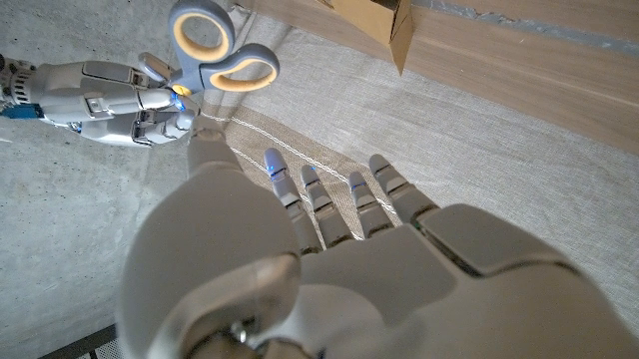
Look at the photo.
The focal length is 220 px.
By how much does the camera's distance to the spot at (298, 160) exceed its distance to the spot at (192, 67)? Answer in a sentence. The camera's distance to the spot at (298, 160) is greater than its distance to the spot at (192, 67) by 18.7 inches.
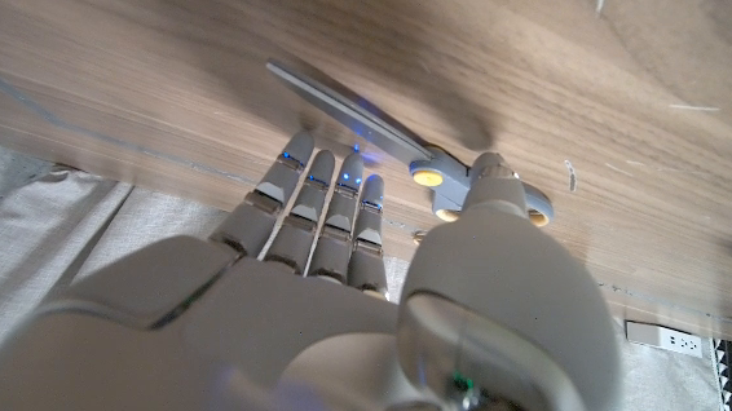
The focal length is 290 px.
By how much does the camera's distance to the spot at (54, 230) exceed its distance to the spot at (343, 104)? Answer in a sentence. The camera's distance to the spot at (54, 230) is greater than its distance to the spot at (343, 104) by 12.8 inches.
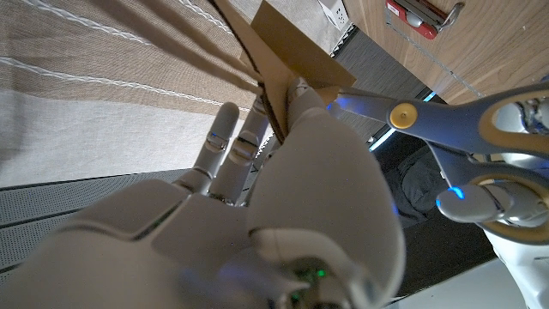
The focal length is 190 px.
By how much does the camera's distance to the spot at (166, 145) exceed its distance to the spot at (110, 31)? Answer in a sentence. The camera's distance to the spot at (166, 145) is greater than its distance to the spot at (110, 31) by 12.3 inches.
